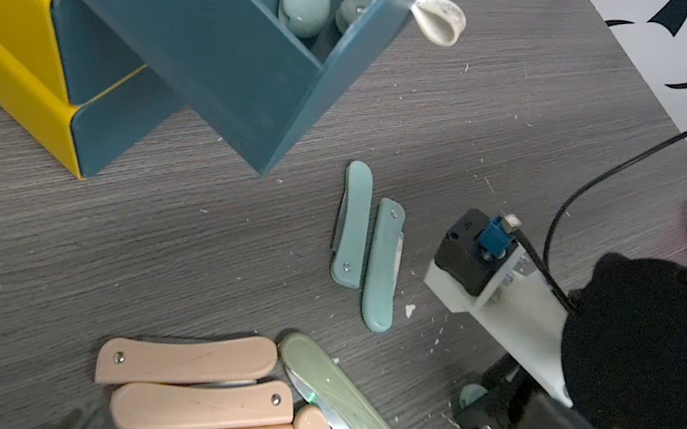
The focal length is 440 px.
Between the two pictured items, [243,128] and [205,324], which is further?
[205,324]

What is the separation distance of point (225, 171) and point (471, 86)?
296mm

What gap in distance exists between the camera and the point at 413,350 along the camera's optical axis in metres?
0.324

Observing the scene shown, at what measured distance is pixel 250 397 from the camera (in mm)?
257

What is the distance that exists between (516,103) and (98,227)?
436mm

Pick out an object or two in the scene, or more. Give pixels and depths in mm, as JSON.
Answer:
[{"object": "peach knives", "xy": [190, 357], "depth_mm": 251}, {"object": "olive knife", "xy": [341, 398], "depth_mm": 280}]

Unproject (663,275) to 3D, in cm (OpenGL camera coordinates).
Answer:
(9.6, -1.6, -14.1)

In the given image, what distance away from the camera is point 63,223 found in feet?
0.834

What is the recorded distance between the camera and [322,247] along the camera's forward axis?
32.4 cm

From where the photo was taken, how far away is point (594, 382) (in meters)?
0.149

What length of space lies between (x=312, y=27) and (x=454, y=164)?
0.882ft

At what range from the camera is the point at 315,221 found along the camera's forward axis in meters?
0.330

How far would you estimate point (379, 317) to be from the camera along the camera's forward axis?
0.314 metres

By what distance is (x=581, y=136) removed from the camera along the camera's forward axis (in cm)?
52.3

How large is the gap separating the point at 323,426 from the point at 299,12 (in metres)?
0.218

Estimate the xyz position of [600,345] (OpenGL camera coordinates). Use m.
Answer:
(0.082, -0.039, -0.150)

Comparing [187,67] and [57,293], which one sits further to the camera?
[57,293]

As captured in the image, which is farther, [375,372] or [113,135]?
[375,372]
